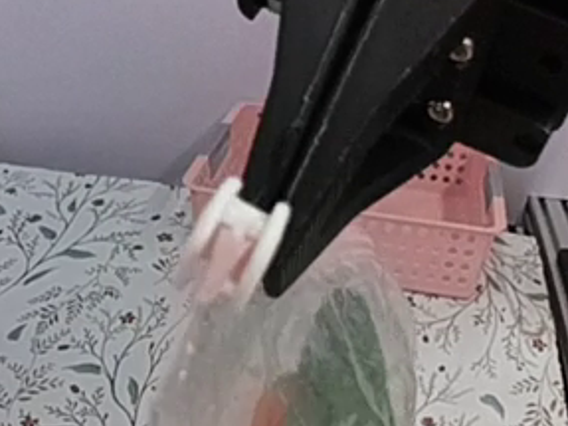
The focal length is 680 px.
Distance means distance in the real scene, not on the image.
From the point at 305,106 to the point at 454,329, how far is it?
0.496 m

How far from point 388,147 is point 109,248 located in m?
0.540

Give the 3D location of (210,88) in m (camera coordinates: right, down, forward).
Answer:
(-0.084, -0.145, 0.772)

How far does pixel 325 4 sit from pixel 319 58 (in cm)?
1.2

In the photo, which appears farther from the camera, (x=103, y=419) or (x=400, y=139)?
(x=103, y=419)

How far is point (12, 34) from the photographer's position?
76.7 cm

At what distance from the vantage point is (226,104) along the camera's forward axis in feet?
2.562

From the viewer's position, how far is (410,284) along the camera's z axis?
61.3cm

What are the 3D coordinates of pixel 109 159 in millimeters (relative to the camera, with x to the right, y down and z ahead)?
(-222, -68, 840)

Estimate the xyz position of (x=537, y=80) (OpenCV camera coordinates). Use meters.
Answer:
(0.065, -0.033, 0.161)

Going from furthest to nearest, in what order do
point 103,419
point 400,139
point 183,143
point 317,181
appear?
1. point 183,143
2. point 103,419
3. point 400,139
4. point 317,181

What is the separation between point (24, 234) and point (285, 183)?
2.015ft

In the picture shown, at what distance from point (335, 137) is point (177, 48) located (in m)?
0.671

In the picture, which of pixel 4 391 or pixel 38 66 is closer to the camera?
pixel 4 391

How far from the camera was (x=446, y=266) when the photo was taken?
1.946ft

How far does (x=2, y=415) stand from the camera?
46.4cm

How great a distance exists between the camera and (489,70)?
16.5cm

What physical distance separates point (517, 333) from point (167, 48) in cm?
48.8

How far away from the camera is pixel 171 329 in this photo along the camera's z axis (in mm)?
563

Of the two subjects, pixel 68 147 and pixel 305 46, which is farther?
pixel 68 147

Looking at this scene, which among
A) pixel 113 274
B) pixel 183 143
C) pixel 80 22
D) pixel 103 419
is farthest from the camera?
pixel 183 143

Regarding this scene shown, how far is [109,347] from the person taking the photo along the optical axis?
0.539m

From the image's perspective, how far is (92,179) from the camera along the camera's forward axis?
2.542ft
